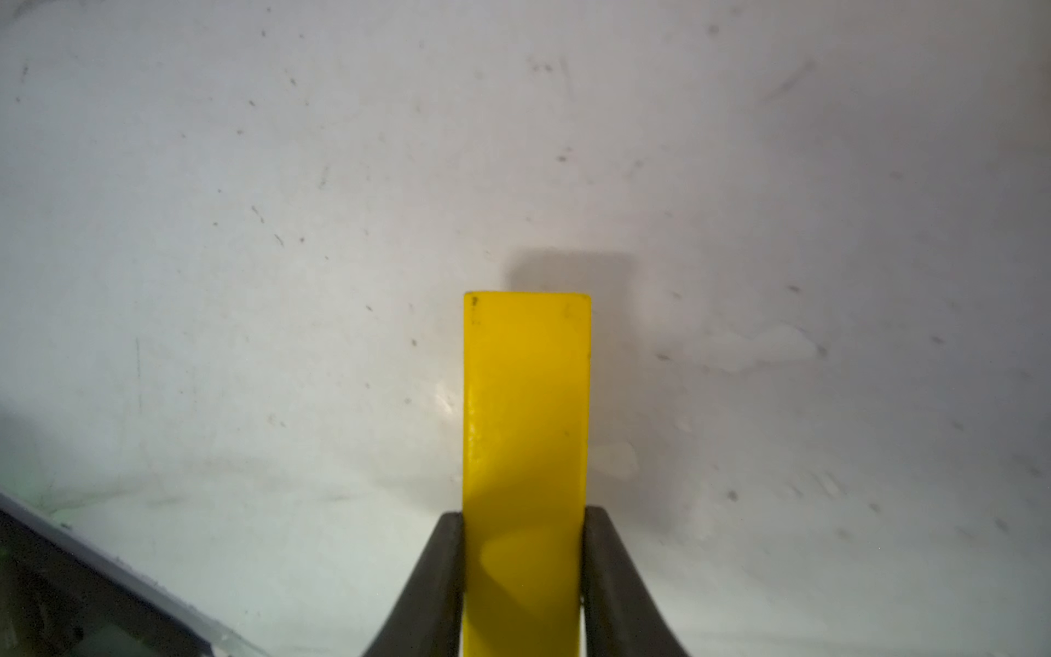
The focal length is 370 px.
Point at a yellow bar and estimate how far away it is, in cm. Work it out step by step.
Location: (527, 334)
Edge pixels: (463, 474), (585, 475)
Span in the image = √((585 − 463)² + (475 − 474)²) = 122 px
True span ≈ 2.8 cm
Distance from the camera = focal length × true span ÷ span in the image = 370 × 2.8 ÷ 122 = 8.5 cm
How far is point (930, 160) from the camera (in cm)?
8.9
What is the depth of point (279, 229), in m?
0.122
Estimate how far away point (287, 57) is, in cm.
11.6
